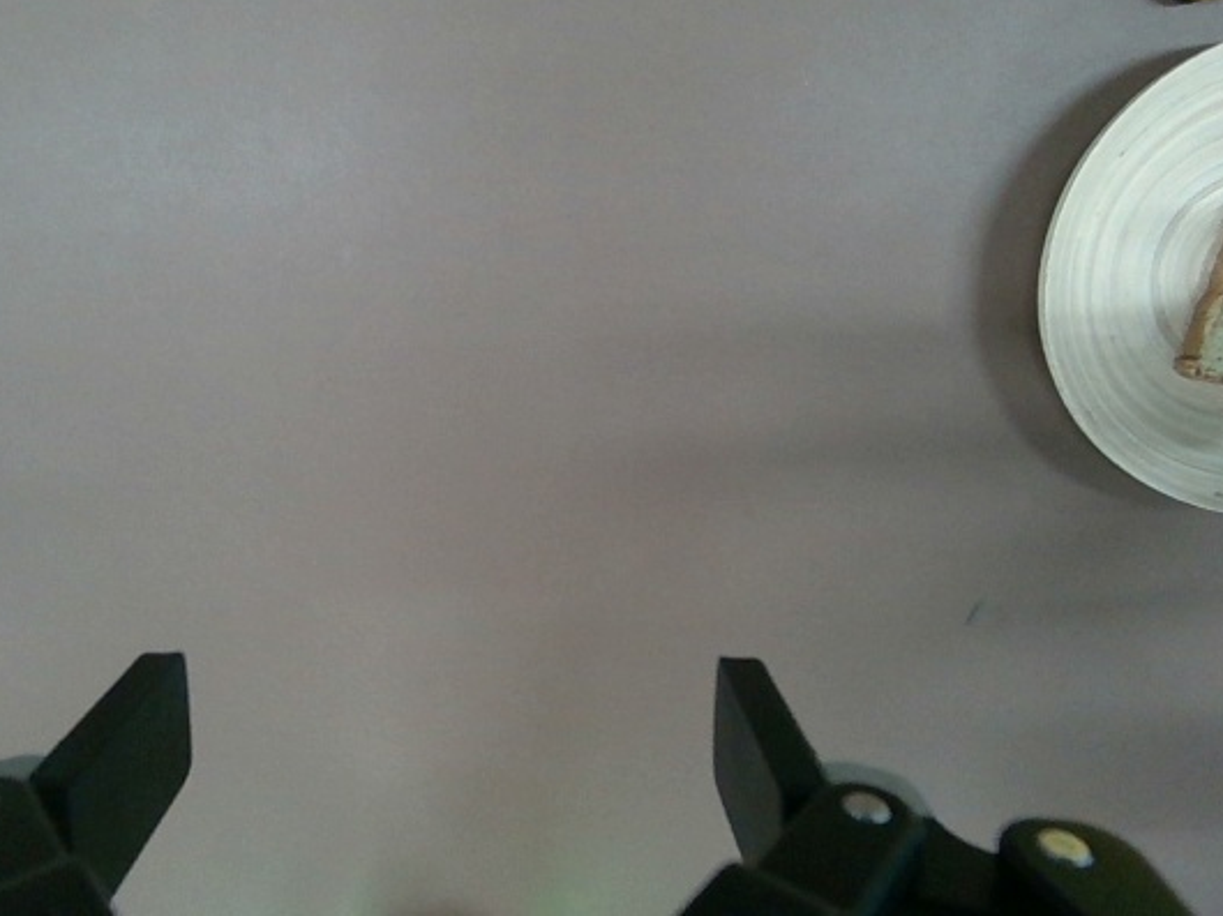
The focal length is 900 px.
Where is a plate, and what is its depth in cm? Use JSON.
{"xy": [1150, 201], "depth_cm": 54.2}
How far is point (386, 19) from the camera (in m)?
0.565
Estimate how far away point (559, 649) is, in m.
0.631
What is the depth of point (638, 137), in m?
0.572
